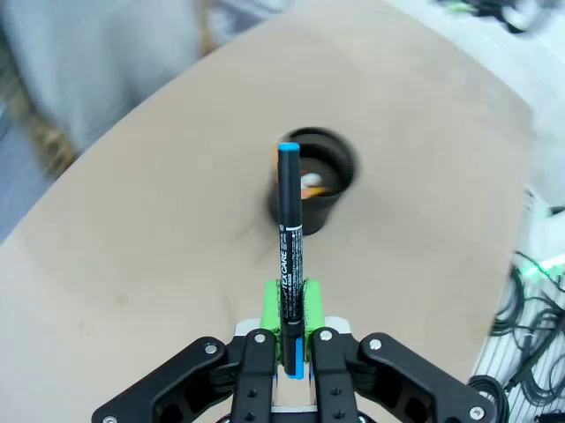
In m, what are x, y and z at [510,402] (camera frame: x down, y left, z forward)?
(0.369, -0.452, 0.435)

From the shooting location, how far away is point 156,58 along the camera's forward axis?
452 mm

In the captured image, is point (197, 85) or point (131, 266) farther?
point (197, 85)

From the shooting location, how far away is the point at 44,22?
0.29 meters

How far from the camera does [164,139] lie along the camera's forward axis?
39.8cm

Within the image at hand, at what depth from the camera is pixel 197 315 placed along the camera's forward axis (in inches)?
12.61

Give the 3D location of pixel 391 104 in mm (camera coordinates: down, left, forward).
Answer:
(-183, -180, 484)

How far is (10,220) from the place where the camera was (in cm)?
114.2

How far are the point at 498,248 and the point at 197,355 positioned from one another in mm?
473

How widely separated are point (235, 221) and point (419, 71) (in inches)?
18.16

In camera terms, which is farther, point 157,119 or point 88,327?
point 157,119

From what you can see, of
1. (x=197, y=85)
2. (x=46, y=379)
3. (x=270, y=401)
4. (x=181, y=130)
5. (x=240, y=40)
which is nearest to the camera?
(x=270, y=401)

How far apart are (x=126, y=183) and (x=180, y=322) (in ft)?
0.60

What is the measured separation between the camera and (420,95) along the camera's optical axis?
50.6 centimetres

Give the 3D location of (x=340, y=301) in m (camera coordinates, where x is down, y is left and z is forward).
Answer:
(0.097, -0.065, 0.347)

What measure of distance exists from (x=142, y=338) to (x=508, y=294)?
0.66 meters

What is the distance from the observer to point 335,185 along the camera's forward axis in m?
0.32

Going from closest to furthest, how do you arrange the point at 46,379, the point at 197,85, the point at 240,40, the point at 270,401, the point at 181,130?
the point at 270,401, the point at 46,379, the point at 181,130, the point at 197,85, the point at 240,40

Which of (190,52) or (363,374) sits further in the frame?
(190,52)

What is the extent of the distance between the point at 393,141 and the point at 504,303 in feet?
1.35

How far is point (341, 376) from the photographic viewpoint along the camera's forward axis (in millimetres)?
87

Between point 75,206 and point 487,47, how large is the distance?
1.72m

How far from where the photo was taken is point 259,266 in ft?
1.15
